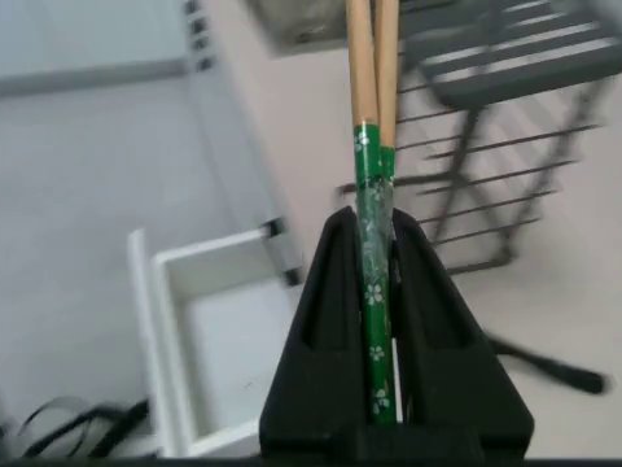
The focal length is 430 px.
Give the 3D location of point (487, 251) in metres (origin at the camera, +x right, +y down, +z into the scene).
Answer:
(0.155, 0.015, 0.361)

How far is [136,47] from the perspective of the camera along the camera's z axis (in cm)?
164.4

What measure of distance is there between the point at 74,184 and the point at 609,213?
145.9cm

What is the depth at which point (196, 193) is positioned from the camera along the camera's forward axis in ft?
4.310

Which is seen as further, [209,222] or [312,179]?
[209,222]

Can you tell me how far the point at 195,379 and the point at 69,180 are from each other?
98.8 cm

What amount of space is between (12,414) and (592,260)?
1263mm

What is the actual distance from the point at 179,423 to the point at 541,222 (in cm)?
50.0

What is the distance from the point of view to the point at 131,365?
3.478 ft

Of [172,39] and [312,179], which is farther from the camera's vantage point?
[172,39]

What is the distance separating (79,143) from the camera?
149.9 cm

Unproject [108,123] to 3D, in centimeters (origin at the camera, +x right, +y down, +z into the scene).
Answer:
(-71.0, -38.5, 153.3)

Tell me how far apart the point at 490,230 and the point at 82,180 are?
1377 millimetres

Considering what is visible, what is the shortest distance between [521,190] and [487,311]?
139 millimetres

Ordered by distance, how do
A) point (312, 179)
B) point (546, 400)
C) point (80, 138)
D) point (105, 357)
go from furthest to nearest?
point (80, 138)
point (105, 357)
point (312, 179)
point (546, 400)

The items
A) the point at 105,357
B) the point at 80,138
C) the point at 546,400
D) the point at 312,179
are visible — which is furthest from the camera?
the point at 80,138

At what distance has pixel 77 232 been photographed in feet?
4.251

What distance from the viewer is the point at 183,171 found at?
53.86 inches

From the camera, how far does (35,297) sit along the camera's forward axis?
3.973 ft

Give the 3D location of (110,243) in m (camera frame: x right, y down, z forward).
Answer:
(-0.574, 0.028, 1.256)

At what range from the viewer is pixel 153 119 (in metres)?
1.512

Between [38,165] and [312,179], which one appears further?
[38,165]

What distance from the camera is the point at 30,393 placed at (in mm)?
1065
